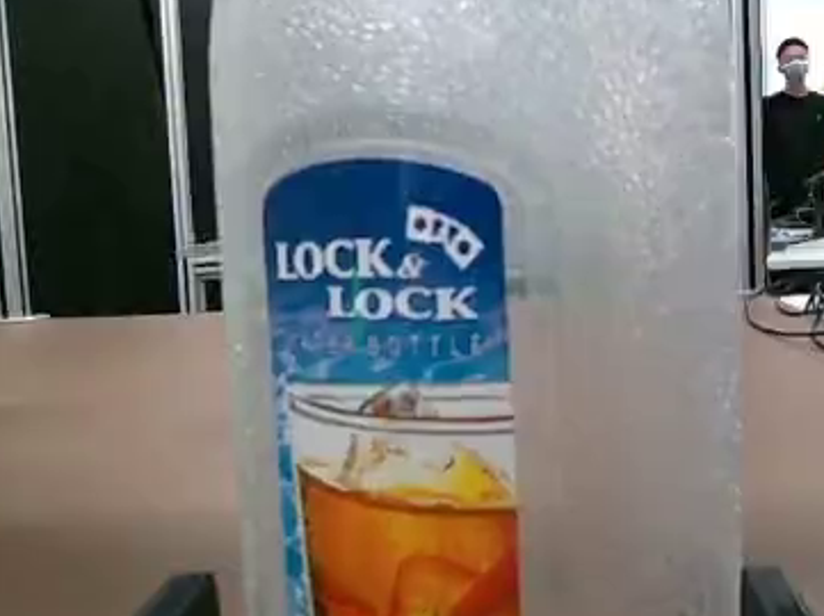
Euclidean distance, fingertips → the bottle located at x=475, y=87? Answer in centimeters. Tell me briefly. approx 8.8 cm
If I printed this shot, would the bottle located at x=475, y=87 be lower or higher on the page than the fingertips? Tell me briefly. In the shot, the bottle located at x=475, y=87 appears higher than the fingertips.
